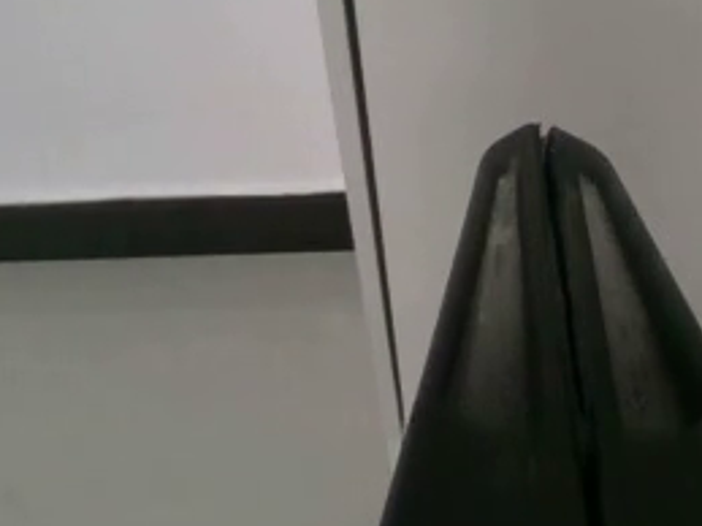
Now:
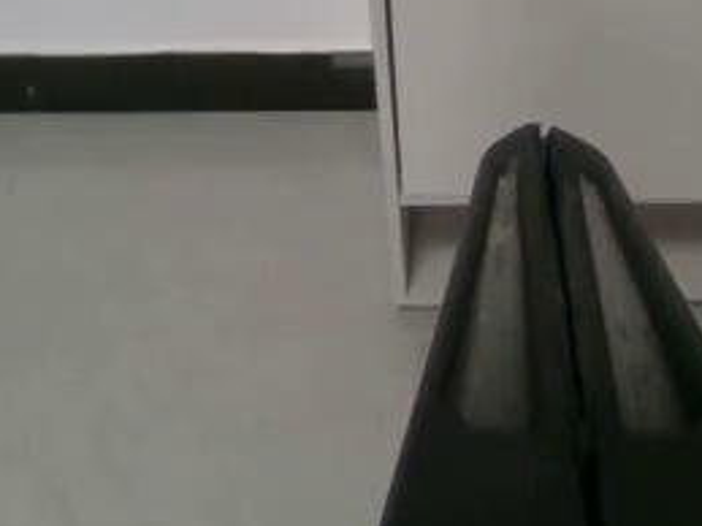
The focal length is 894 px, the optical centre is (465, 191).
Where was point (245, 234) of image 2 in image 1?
[216, 426]
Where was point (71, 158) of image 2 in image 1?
[15, 324]
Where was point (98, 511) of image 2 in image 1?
out of view
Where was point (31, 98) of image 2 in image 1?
out of view
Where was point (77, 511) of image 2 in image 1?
out of view
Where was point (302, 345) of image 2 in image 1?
out of view
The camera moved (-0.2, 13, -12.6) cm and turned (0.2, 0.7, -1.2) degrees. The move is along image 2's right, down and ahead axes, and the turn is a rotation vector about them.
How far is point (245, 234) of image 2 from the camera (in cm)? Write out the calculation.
Same point in image 1: (216, 426)
Lens distortion: small
Without the rotation = (216, 426) rotated by (-0.2, -0.7, 1.2) degrees = (199, 425)
Shift in y = 425 − 234 = 191 px
Pixels from centre = 425 − 191 = 234 px
Depth = (focal length × move down − pixels from centre × move ahead) / shift = (894 × 13 − 234 × (-12.6)) / 191 = (11622 − (-2948.4)) / 191 = 14570.4 / 191 = 76.3 cm
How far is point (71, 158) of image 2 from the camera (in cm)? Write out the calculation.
Same point in image 1: (15, 324)
Lens distortion: small
Without the rotation = (15, 324) rotated by (-0.2, -0.7, 1.2) degrees = (-2, 318)
Shift in y = 318 − 158 = 160 px
Pixels from centre = 318 − 191 = 127 px
Depth = (focal length × move down − pixels from centre × move ahead) / shift = (894 × 13 − 127 × (-12.6)) / 160 = (11622 − (-1600.2)) / 160 = 13222.2 / 160 = 82.6 cm
